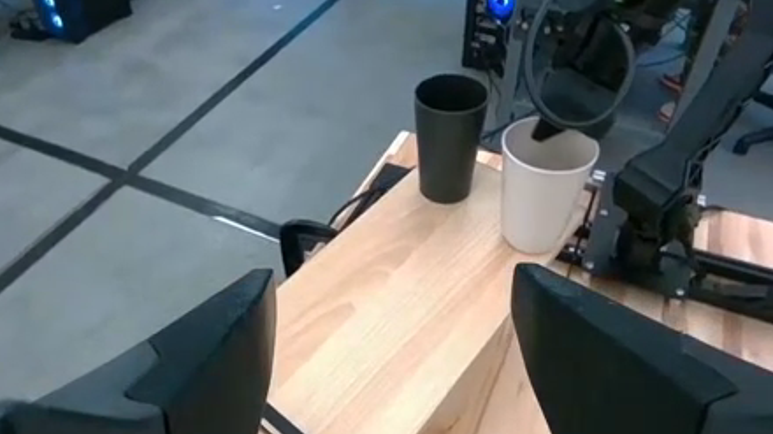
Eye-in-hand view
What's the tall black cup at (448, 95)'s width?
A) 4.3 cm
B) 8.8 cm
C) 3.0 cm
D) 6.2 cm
D
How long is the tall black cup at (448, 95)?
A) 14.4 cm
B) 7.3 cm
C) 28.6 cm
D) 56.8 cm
A
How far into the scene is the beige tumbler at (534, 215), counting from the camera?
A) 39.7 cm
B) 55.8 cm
B
